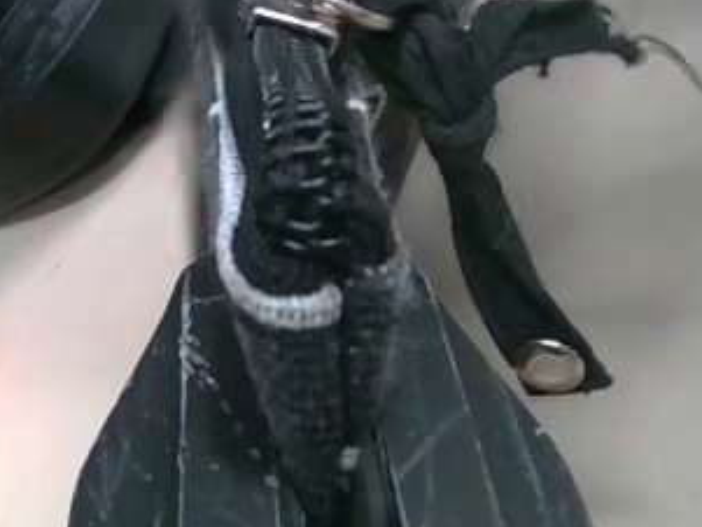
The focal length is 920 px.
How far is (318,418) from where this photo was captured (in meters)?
0.065

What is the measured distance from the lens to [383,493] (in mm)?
65

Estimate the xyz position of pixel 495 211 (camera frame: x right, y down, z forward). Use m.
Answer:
(0.019, -0.007, 0.129)

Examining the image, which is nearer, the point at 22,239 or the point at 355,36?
the point at 355,36

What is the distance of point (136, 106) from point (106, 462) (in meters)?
0.358

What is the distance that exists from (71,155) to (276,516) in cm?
36.3

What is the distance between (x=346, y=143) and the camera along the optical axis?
0.068 meters

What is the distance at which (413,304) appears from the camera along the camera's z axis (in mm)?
81

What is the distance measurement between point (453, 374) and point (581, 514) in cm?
1.4

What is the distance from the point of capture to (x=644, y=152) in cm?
21.7

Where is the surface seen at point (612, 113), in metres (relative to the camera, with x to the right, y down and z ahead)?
(0.061, -0.036, 0.231)

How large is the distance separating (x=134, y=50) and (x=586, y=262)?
0.799ft

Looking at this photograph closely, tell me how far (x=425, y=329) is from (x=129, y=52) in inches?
13.08

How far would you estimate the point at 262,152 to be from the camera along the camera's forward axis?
6.8 cm

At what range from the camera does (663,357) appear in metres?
0.179

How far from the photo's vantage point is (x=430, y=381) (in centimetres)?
7.4

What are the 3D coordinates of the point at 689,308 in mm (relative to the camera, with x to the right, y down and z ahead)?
(61, 8, 183)

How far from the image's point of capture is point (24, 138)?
39.3 centimetres
